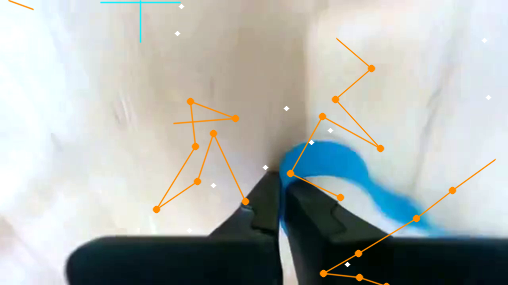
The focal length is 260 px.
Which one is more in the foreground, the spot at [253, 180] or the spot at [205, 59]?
The spot at [205, 59].

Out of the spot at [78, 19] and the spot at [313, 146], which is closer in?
The spot at [78, 19].

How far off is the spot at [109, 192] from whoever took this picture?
0.111 m.

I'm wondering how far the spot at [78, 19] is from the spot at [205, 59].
0.039 m.

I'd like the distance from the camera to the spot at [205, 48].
0.082 m.

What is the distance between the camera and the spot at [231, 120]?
0.095 m.

